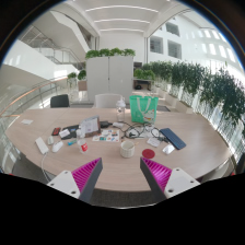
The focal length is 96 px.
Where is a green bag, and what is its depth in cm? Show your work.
Position in the image: (143, 107)
Edge pixels: (130, 108), (155, 110)
Apparent size = √((155 - 130)² + (110 - 108)²) = 25 px
Real size ≈ 23.8 cm
Distance from the camera = focal length × real size / apparent size = 96 × 23.8 / 25 = 91.4 cm
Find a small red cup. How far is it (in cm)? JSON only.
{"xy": [149, 155], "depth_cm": 58.9}
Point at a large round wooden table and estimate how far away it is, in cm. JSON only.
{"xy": [115, 170], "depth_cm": 49.8}
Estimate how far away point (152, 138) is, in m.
0.73
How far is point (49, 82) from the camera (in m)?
2.86
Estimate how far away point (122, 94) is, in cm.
313.8
